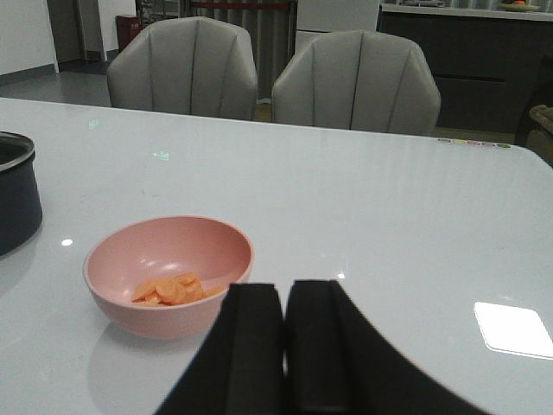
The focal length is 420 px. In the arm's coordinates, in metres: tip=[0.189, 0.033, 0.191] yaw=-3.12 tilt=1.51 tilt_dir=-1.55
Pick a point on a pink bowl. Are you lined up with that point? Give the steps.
Pink bowl: at (154, 248)
Going straight down, the gripper lands at: (284, 314)
Offset right in the image ≈ -0.118 m
Offset up in the image ≈ 0.259 m
Image right, in the arm's axes = (cos(yaw), sin(yaw)) = (cos(-3.12), sin(-3.12)) = (-1.000, -0.022)
Image up, in the arm's axes = (-sin(yaw), cos(yaw)) = (0.022, -1.000)
Move = offset right × image right + offset up × image up = -0.118 × (-1.000, -0.022) + 0.259 × (0.022, -1.000) = (0.124, -0.256) m
Goal = tip + move = (0.189, 0.033) + (0.124, -0.256) = (0.313, -0.223) m
Length of the move = √(0.124² + (-0.256)²) = 0.284 m
Lined up (within 0.02 m)? 0.284 ≥ 0.02, so no
